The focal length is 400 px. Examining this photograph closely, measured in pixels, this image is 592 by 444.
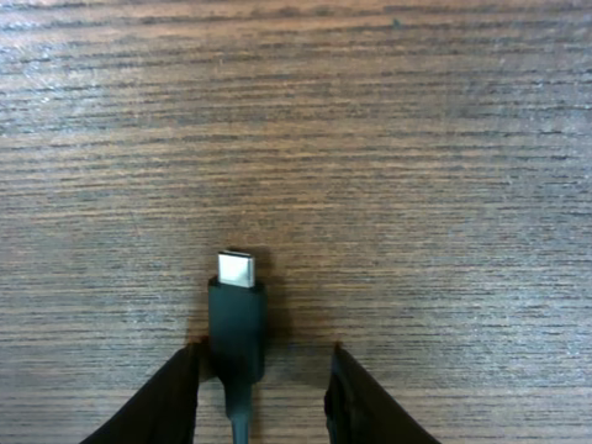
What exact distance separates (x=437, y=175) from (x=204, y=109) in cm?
4.7

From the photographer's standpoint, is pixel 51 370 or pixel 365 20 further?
pixel 51 370

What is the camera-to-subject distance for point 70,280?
8.6 centimetres

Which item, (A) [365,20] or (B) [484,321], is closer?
(A) [365,20]

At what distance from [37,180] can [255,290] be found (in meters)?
0.051

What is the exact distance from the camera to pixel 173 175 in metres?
0.079

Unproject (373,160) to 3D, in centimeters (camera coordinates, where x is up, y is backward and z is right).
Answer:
(1.2, -7.9, 1.5)

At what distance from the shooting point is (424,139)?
0.257ft

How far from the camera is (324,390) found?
9.8cm

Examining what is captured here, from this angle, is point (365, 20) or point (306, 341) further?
point (306, 341)

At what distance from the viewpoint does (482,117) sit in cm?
7.7

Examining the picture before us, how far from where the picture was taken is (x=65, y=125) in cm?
7.4

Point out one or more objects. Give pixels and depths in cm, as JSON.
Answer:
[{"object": "bare wood table", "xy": [465, 148], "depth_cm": 7.9}]

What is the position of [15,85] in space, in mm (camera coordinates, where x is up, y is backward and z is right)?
(26, -72, -54)

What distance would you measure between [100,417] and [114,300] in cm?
3.6

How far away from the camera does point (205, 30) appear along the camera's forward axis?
0.230ft

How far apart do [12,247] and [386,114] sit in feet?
0.273

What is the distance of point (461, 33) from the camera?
72 mm
